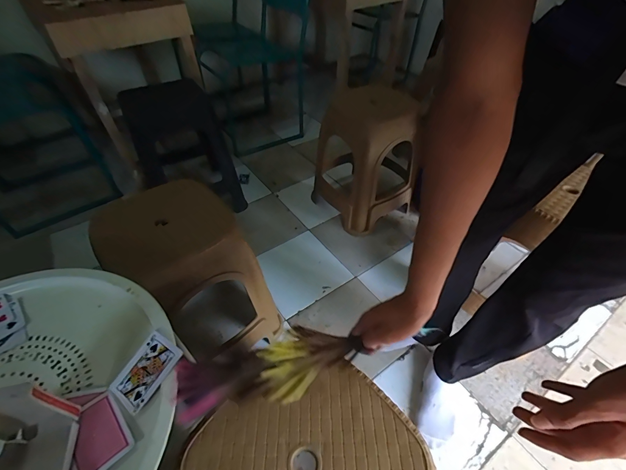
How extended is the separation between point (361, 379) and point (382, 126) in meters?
0.81

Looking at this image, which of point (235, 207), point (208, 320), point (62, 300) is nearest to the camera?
point (62, 300)

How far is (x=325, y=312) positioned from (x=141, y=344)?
25.86 inches

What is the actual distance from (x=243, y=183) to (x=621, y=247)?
1.30 metres

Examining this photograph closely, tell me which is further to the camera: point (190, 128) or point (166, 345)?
point (190, 128)

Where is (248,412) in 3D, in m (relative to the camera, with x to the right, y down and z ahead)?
(-0.087, 0.240, 0.417)

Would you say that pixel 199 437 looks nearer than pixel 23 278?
Yes

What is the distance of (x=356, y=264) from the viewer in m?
1.14

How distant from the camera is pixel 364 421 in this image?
40.8cm

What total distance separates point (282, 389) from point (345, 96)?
112.1cm

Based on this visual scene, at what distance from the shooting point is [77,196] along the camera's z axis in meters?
1.30

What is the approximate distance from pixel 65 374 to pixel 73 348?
0.04m

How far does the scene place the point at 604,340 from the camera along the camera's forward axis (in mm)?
941

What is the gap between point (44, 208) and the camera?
1309 millimetres

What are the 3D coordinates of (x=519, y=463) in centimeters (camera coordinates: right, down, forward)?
(49.5, 54.7, 74.0)

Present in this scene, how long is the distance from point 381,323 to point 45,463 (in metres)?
0.43

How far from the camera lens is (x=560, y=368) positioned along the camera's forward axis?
0.88 m

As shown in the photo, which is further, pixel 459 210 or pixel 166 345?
pixel 166 345

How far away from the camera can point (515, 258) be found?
3.766ft

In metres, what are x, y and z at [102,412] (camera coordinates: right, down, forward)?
(-0.256, 0.216, 0.376)

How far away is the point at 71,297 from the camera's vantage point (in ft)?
1.59

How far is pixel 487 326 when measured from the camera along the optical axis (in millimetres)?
672

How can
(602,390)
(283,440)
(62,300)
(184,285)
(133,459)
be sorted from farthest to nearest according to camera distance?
(184,285), (62,300), (283,440), (133,459), (602,390)
